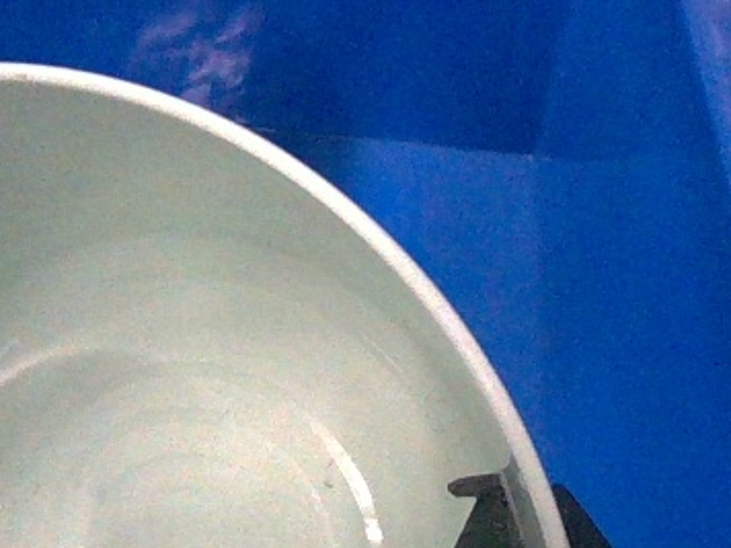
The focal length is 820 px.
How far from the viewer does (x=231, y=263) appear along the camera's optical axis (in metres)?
0.11

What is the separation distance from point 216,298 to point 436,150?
12.10 inches

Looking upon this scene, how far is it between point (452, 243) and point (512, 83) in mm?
79

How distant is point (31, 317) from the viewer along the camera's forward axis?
0.402ft

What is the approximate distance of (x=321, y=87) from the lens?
394 millimetres

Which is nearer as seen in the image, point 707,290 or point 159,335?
point 159,335

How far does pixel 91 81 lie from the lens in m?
0.09

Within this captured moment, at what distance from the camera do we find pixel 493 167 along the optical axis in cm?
40.5

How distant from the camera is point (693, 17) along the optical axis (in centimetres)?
19.2

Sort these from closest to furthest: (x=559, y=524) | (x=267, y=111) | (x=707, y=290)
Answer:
(x=559, y=524)
(x=707, y=290)
(x=267, y=111)

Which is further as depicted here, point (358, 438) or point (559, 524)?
point (358, 438)

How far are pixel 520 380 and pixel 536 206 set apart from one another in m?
0.10

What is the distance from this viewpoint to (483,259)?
0.37 m

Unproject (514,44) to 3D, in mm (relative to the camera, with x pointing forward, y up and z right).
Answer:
(363, 101, 66)

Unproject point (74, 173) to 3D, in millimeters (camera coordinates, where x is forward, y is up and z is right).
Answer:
(101, 12, -34)

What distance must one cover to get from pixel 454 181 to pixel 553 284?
0.09m

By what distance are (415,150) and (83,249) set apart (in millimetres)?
309

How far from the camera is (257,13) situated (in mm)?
369

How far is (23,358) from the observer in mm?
125

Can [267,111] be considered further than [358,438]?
Yes

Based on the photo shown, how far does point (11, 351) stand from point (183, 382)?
0.03 m

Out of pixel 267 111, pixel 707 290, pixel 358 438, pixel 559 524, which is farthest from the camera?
pixel 267 111

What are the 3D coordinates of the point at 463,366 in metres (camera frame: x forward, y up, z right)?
(0.086, -0.010, 0.010)
